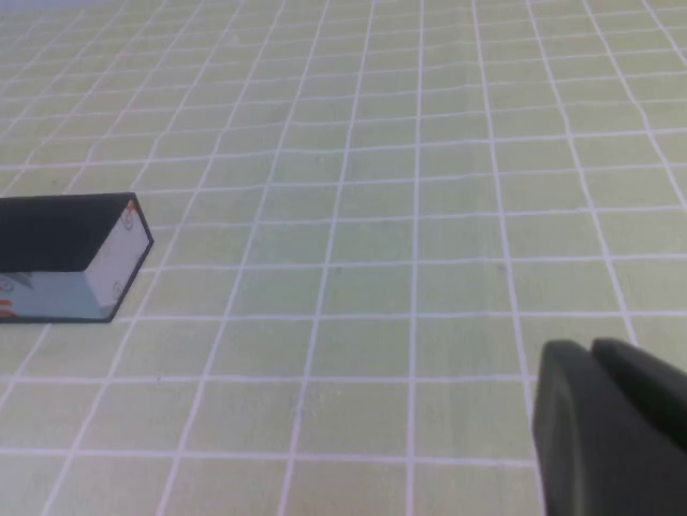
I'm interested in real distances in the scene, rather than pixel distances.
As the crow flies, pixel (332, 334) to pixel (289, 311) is 2.8 cm.
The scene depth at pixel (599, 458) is 7.7 cm.
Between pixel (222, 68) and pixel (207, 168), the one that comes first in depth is pixel (207, 168).
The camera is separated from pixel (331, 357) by 30.0 cm.
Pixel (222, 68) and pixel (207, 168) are 15.7 cm apart.
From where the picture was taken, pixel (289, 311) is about 32.6 cm away.
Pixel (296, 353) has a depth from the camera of 30.5 cm.
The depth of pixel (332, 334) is 31.1 cm.
